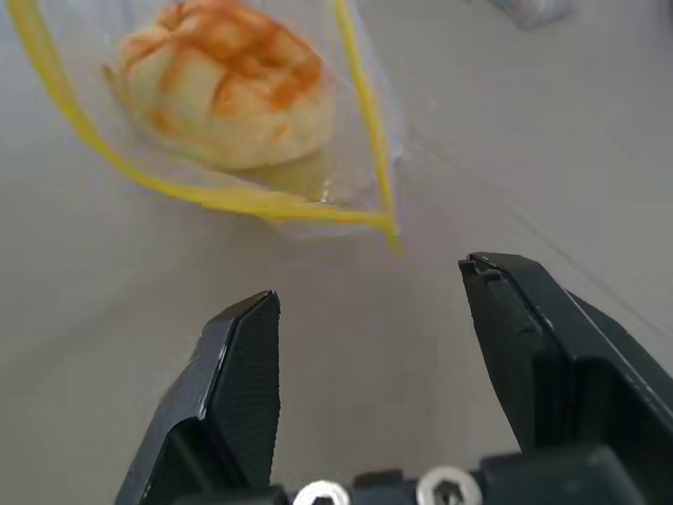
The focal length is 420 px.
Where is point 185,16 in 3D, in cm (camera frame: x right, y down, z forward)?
(-5.4, -8.7, 14.9)

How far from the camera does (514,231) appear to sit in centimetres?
20.3

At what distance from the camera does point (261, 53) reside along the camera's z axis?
0.500ft

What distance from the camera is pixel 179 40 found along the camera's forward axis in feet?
0.48

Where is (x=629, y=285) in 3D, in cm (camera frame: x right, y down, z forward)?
(14.4, 1.6, 19.9)

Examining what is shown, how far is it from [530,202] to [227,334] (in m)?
0.19

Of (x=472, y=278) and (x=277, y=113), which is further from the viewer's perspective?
(x=277, y=113)

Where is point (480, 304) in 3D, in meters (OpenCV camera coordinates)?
(0.030, 0.011, 0.086)

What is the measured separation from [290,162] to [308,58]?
0.04 m

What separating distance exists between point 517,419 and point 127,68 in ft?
0.56

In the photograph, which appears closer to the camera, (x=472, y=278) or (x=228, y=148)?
(x=472, y=278)

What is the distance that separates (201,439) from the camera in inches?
2.43

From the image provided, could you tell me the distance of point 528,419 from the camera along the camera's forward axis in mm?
67

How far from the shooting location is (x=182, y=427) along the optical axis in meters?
0.06

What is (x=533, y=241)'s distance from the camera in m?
0.20

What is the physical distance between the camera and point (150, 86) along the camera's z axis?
153mm

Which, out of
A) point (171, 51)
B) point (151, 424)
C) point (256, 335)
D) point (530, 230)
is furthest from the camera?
point (530, 230)

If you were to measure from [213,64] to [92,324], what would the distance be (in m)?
0.10

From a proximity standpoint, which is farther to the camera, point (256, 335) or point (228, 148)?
point (228, 148)

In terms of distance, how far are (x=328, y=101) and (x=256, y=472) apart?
14.1 cm

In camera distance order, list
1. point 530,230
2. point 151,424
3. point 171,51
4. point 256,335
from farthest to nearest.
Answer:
point 530,230
point 171,51
point 256,335
point 151,424

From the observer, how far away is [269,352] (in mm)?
92

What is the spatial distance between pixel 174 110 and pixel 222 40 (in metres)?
0.03
